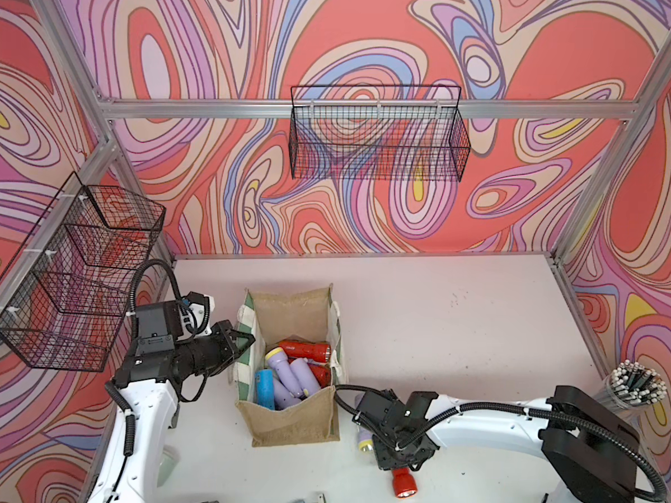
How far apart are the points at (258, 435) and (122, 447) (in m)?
0.401
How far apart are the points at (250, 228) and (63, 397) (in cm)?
61.6
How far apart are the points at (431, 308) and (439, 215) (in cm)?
27.1
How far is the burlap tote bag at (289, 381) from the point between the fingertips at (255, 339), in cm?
15.2
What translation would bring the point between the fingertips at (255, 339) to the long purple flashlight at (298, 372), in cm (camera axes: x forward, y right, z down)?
9.1, 7.3, 8.0
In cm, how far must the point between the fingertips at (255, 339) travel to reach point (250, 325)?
3.6
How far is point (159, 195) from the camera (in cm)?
110.1
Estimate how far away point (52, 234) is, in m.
0.736
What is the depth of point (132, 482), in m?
0.429
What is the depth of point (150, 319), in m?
0.610
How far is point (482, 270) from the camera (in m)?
1.245
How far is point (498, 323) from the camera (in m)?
1.088
